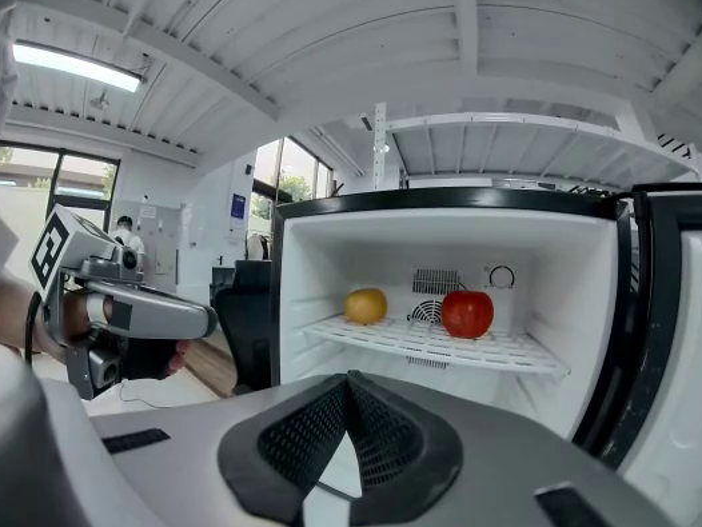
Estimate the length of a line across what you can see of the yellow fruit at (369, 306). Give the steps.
Physical span ≈ 6.7 cm
Edges: (344, 306), (386, 306)
Span in pixels = 386 - 344 = 42 px
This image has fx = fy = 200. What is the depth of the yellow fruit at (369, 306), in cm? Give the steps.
Depth = focal length · physical span / span in pixels = 200 · 6.7 / 42 = 31.9 cm
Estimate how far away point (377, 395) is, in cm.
8.2
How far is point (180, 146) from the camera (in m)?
2.16
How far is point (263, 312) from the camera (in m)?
1.02
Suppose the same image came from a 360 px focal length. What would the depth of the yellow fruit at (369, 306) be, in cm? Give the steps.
Depth = focal length · physical span / span in pixels = 360 · 6.7 / 42 = 57.4 cm
